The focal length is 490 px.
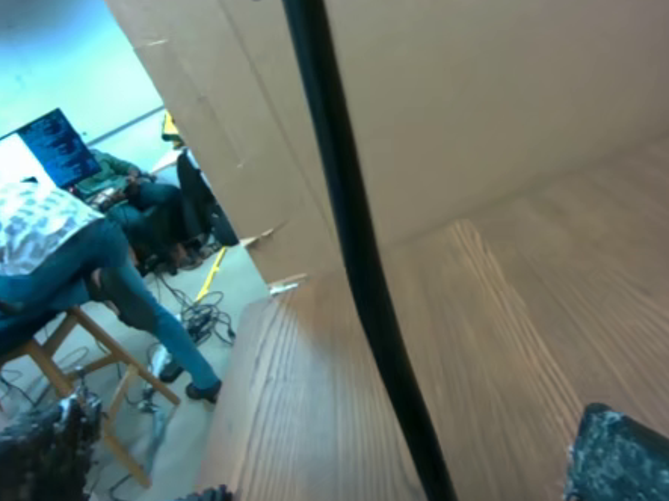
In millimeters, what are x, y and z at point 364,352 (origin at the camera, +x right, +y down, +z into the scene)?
(40, 132, 639)

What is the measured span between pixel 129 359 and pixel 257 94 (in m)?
1.79

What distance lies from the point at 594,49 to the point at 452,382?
1.777 feet

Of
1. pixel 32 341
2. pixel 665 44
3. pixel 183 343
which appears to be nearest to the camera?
pixel 665 44

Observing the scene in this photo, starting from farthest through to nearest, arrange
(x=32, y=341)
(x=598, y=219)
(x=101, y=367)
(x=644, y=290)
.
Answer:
(x=101, y=367)
(x=32, y=341)
(x=598, y=219)
(x=644, y=290)

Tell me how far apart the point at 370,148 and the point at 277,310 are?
310mm

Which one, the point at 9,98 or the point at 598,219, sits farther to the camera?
the point at 9,98

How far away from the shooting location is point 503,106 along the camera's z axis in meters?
0.75

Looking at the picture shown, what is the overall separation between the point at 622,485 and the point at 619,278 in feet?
1.79

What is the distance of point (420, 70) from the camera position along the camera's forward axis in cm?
72.3

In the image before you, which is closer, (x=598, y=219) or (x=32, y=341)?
(x=598, y=219)

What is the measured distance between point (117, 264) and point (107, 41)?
8.005 ft

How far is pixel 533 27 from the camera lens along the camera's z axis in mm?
697

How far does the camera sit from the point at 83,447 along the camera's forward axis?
9.0 cm

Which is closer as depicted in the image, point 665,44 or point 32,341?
point 665,44

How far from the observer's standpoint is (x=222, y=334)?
2653 mm

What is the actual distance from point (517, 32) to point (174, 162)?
11.329ft

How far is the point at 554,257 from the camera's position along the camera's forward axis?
2.077 feet

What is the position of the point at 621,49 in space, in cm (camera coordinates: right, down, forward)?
(42.5, -29.9, 71.1)

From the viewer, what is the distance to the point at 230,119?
0.75 meters

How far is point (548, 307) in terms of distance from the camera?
0.56 metres

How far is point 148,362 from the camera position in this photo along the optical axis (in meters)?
2.64

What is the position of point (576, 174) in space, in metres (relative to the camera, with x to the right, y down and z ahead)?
(0.394, -0.125, 0.789)
